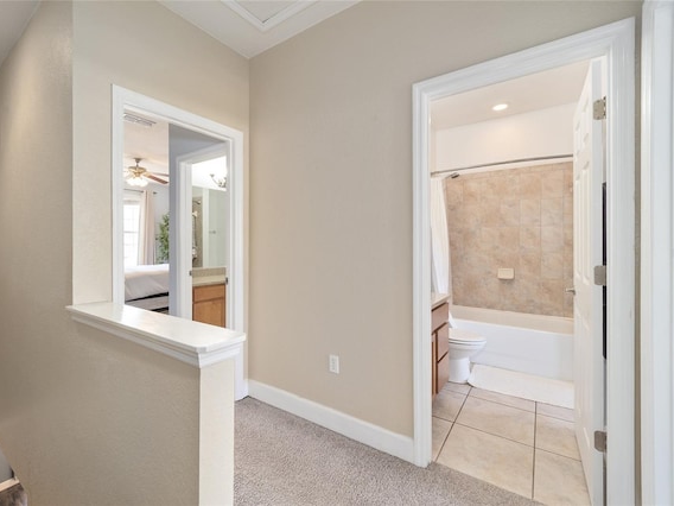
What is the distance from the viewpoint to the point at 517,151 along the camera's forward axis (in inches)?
132

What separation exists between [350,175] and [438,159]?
2.31m

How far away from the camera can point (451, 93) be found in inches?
64.5

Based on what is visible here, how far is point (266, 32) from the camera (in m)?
2.21

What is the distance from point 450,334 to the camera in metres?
2.88

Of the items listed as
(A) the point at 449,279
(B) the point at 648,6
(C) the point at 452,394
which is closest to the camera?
(B) the point at 648,6

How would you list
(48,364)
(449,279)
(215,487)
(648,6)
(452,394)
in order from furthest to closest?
(449,279), (452,394), (48,364), (648,6), (215,487)

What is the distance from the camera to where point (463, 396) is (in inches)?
101

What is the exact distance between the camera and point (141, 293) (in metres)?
4.26

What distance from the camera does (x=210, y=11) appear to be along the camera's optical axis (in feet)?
6.60

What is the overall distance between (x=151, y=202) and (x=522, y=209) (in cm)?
742

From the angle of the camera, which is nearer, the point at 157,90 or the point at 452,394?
the point at 157,90

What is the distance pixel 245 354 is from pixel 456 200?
3.24 m

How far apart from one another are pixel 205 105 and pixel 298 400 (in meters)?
2.21

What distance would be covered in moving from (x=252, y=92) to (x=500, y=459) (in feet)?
9.98

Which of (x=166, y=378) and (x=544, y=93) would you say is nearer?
(x=166, y=378)

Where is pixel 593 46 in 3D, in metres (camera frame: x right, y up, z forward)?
(1.07, 0.86, 1.30)

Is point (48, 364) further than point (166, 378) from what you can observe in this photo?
Yes

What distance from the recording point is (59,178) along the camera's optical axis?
1.65m

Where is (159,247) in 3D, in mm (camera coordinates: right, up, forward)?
(-4187, 122, 7296)

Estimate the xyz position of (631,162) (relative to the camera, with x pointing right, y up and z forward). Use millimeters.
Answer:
(1170, 360, 1242)

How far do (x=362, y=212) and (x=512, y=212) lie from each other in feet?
8.93

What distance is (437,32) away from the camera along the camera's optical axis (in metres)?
1.66
